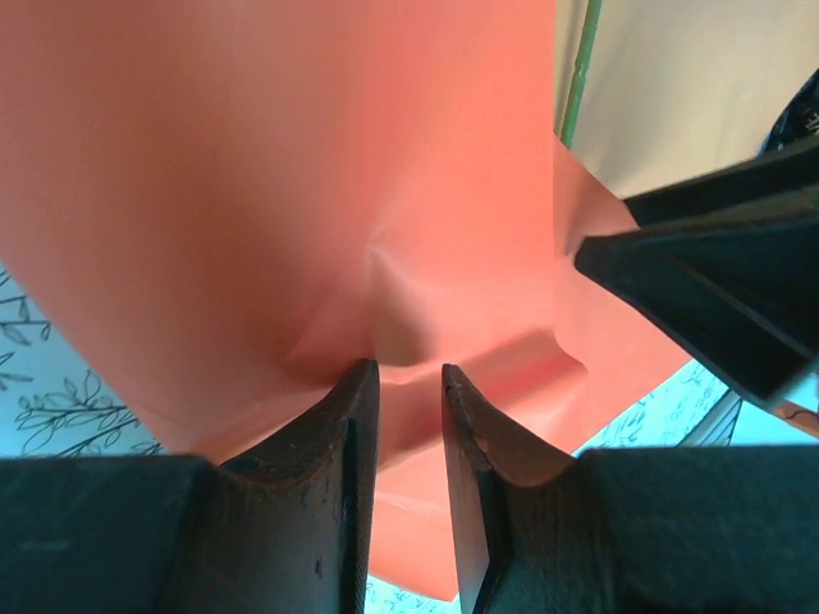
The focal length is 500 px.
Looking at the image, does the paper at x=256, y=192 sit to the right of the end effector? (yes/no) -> No
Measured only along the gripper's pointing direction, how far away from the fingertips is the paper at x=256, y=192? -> Approx. 1.0 cm
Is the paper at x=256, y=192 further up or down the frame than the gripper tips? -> Up
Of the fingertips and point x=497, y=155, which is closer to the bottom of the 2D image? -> The fingertips
